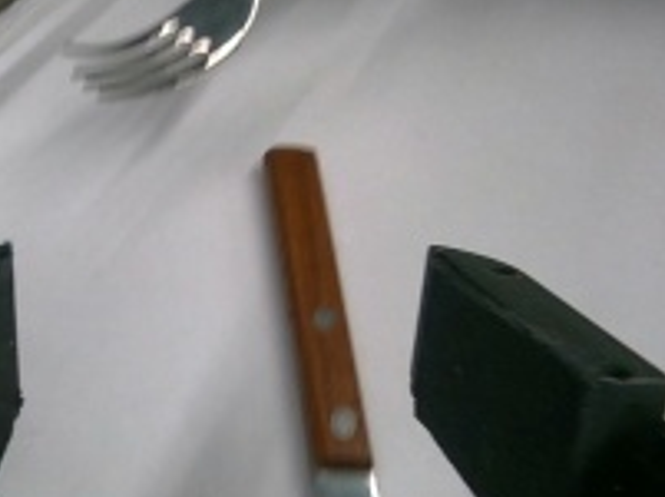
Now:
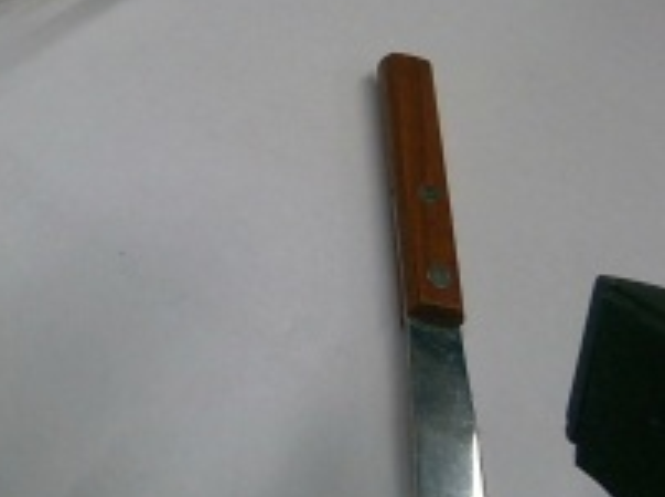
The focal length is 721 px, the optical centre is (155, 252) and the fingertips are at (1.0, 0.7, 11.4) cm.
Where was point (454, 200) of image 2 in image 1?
[354, 306]
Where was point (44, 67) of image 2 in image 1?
out of view
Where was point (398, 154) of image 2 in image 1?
[290, 268]
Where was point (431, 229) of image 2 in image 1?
[331, 365]
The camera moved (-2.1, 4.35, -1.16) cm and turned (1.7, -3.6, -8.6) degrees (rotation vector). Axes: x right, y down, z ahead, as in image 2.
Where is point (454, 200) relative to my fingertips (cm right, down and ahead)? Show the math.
Match in image 1: (354, 306)
Lens distortion: small
Without the rotation = (354, 306) rotated by (-1.7, 3.6, 8.6) degrees = (392, 362)
Shift in y = 362 - 200 = 162 px
Pixels from centre = 362 - 252 = 110 px
Depth = (focal length * move down - pixels from centre * move ahead) / shift = (721 * 4.35 - 110 * (-1.16)) / 162 = (3136.35 - (-127.6)) / 162 = 3263.95 / 162 = 20.1 cm
Right of the camera = (x - centre x) * depth / focal length = (454 - 155) * 20.1 / 721 = 8.3 cm
Down from the camera = (y - centre y) * depth / focal length = (200 - 252) * 20.1 / 721 = -1.4 cm
From the fingertips = (right, down, depth) - fingertips = (8.3, -1.4, 20.1) - (1.0, 0.7, 11.4) = (7.3, -2.1, 8.7) cm
Would closing now pinch that exact spot? no
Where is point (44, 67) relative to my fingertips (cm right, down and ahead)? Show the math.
Match in image 1: out of view, so can't triangulate
Estimated depth: about 21.6 cm
Right of the camera = (x - centre x) * depth / focal length = (44 - 155) * 21.6 / 721 = -3.3 cm
Down from the camera = (y - centre y) * depth / focal length = (67 - 252) * 21.6 / 721 = -5.5 cm
From the fingertips = (right, down, depth) - fingertips = (-3.3, -5.5, 21.6) - (1.0, 0.7, 11.4) = (-4.3, -6.2, 10.2) cm
Would closing now pinch that exact spot? no
